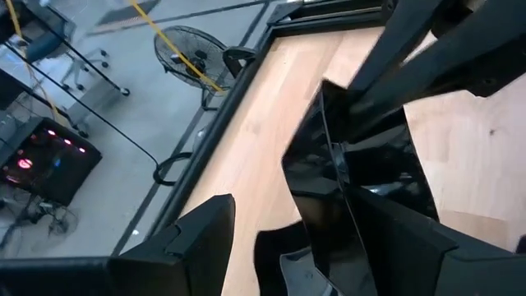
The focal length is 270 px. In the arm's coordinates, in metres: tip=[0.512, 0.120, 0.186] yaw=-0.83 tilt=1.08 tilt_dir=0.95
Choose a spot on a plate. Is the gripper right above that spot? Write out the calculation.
Plate: at (353, 177)
Spot straight below the gripper: (291, 199)
Offset right in the picture ≈ 0.027 m
Offset up in the picture ≈ 0.019 m
Picture right, in the arm's axes = (cos(yaw), sin(yaw)) = (cos(-0.83), sin(-0.83)) = (0.675, -0.738)
Picture up, in the arm's axes = (-sin(yaw), cos(yaw)) = (0.738, 0.675)
Move = offset right * picture right + offset up * picture up = 0.027 * (0.675, -0.738) + 0.019 * (0.738, 0.675) = (0.032, -0.007) m
Target = tip + move = (0.512, 0.120) + (0.032, -0.007) = (0.544, 0.113) m
Distance to move = sqrt(0.032^2 + (-0.007)^2) = 0.033 m
Lined up (within 0.02 m)? 0.033 >= 0.02, so no
